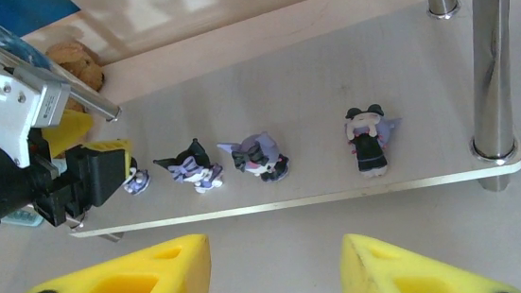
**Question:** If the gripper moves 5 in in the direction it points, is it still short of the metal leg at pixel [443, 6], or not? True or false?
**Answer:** true

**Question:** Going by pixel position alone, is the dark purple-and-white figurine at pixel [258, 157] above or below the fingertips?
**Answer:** above

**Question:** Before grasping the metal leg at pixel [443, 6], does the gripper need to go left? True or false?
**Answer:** false

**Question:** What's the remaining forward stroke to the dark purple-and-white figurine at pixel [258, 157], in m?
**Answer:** approx. 0.201 m

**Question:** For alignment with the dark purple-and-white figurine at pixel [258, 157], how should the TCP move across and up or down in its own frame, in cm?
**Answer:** left 1.4 cm, down 9.9 cm

